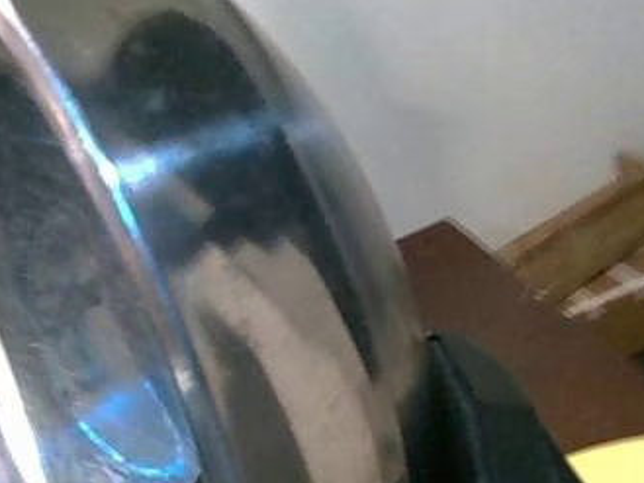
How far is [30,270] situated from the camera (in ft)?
0.49

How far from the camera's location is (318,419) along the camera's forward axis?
0.213 feet

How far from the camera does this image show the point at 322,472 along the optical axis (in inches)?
2.55

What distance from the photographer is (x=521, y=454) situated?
0.241 feet

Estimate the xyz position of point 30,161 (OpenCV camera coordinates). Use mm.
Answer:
(-52, -14, 138)

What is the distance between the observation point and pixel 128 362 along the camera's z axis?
0.480 ft

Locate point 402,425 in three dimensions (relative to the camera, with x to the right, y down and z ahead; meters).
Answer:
(0.007, 0.017, 0.074)

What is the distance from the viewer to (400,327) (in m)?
0.08

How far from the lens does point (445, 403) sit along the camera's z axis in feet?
0.27

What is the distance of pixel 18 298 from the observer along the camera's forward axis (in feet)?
0.51

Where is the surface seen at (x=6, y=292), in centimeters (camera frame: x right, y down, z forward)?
(-6.3, 1.0, 15.5)

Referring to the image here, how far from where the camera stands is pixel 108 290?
142 mm
